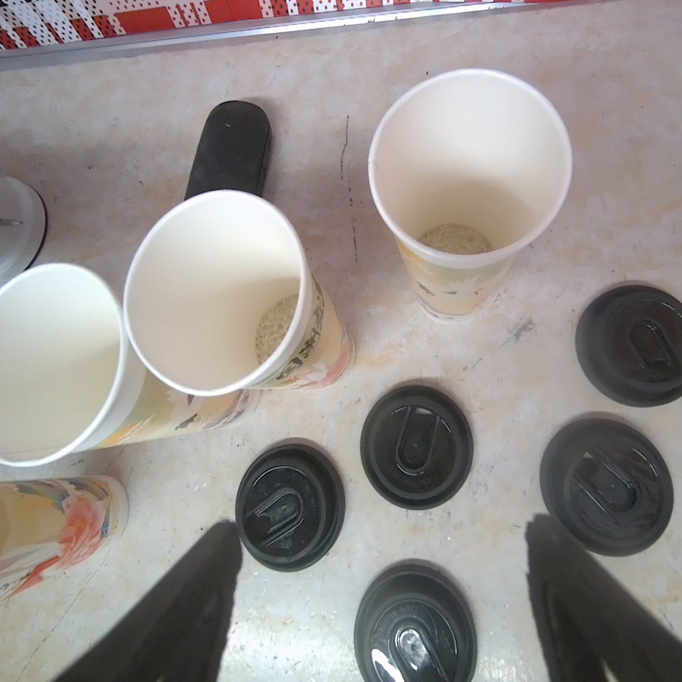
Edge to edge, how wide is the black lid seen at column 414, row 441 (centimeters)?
8.7
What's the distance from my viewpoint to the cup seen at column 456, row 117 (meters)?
0.193
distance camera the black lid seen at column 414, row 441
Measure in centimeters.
30.0
